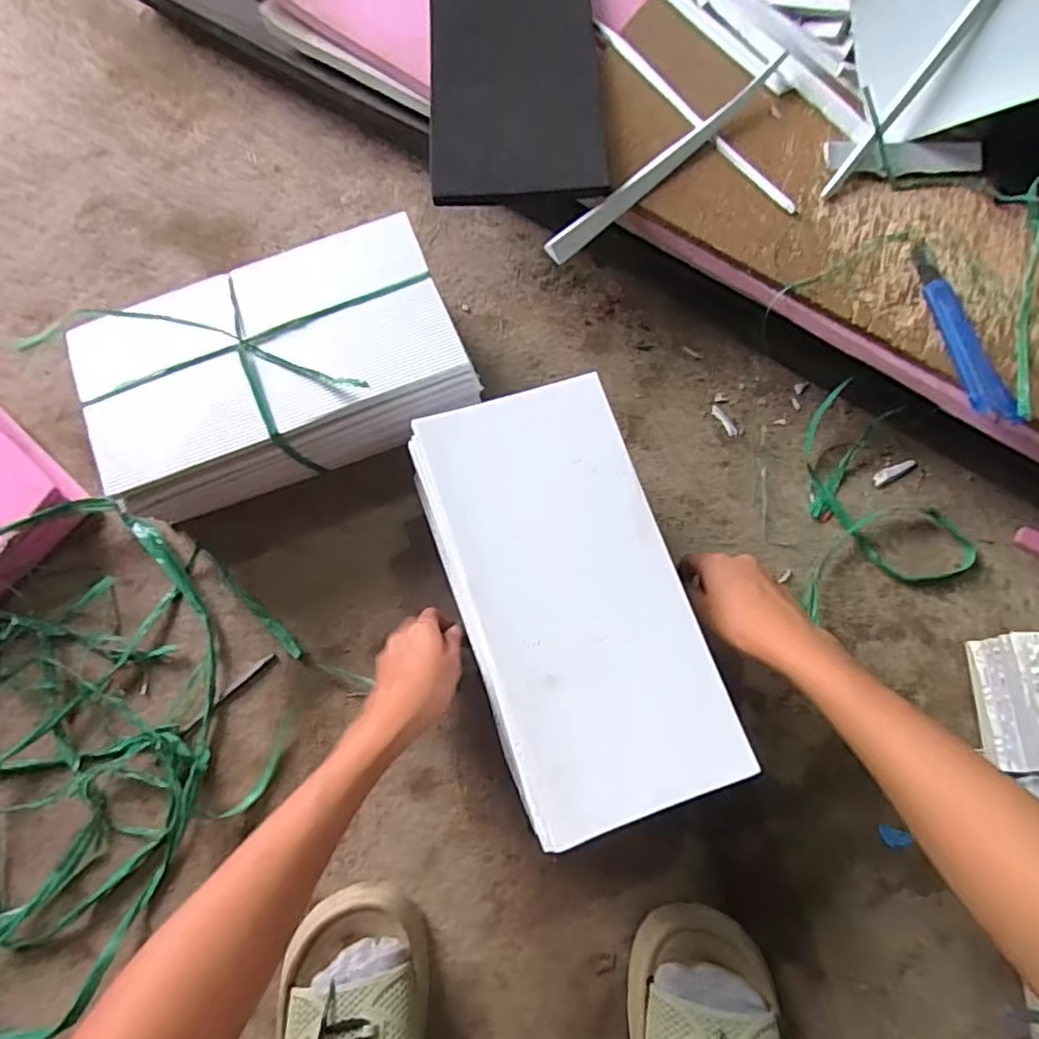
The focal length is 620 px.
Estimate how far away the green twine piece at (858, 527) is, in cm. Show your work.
Endpoints: (818, 405), (817, 622)
Real size ≈ 19.1 cm
Apparent size = √((818 - 817)² + (622 - 405)²) = 217 px
Depth = focal length · real size / apparent size = 620 · 19.1 / 217 = 54.6 cm
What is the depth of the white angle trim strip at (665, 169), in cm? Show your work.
Endpoints: (544, 252), (786, 57)
Real size ≈ 26.8 cm
Apparent size = √((786 - 544)² + (252 - 57)²) = 311 px
Depth = focal length · real size / apparent size = 620 · 26.8 / 311 = 53.4 cm
